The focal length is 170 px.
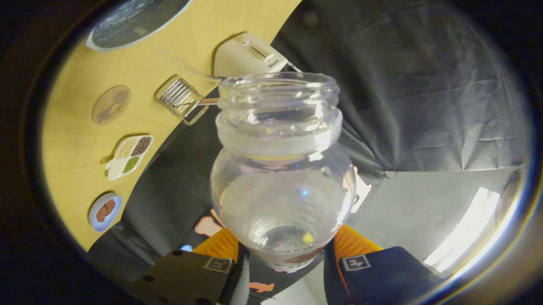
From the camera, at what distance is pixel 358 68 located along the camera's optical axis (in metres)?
0.645

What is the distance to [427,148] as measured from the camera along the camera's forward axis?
0.759 m

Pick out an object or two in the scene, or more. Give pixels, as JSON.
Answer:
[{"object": "sectioned dish", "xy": [131, 155]}, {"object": "ribbed glass cup", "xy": [182, 100]}, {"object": "round coaster", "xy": [111, 104]}, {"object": "clear bottle", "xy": [281, 175]}, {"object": "small plate", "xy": [105, 211]}]

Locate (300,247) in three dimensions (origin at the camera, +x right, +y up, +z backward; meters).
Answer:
(0.013, -0.054, -0.068)

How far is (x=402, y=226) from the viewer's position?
929mm

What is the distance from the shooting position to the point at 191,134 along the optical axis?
2.297 ft

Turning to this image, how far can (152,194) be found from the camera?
0.596m

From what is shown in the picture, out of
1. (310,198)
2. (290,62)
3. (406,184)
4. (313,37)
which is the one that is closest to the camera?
(310,198)

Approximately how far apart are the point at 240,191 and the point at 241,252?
5.2 centimetres

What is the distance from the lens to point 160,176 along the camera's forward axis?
24.59 inches

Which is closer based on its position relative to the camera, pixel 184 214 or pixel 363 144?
pixel 184 214

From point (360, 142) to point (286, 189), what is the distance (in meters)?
1.168

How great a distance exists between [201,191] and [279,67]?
0.657 m

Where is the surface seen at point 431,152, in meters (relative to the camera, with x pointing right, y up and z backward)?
(1.118, -0.003, -0.757)

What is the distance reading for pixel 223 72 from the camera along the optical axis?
397mm

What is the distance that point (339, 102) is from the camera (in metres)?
0.893

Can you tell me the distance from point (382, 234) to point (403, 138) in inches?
36.55

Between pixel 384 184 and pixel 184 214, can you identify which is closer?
pixel 184 214
